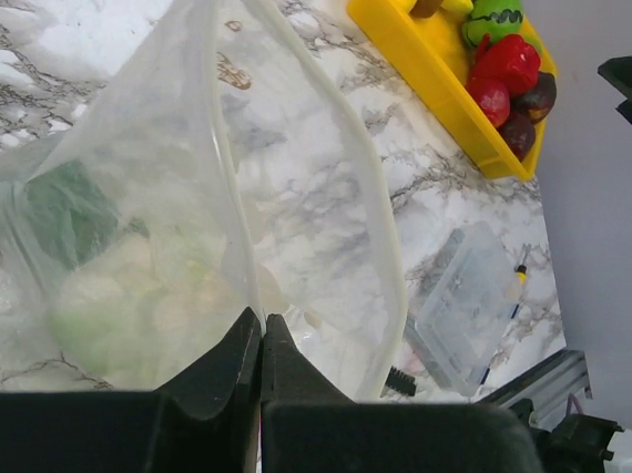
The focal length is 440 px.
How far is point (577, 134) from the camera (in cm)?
73.8
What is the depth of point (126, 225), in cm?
30.6
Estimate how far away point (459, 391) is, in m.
0.550
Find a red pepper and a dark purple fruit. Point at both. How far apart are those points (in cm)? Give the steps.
Red pepper: at (510, 62), depth ≈ 58.8 cm
Dark purple fruit: at (537, 103), depth ≈ 63.3 cm
Difference in the image plane ≈ 7.4 cm
Depth difference = 63.3 - 58.8 = 4.5 cm
Total distance = sqrt(difference in the image plane^2 + depth difference^2) = sqrt(7.4^2 + 4.5^2) = 8.7 cm
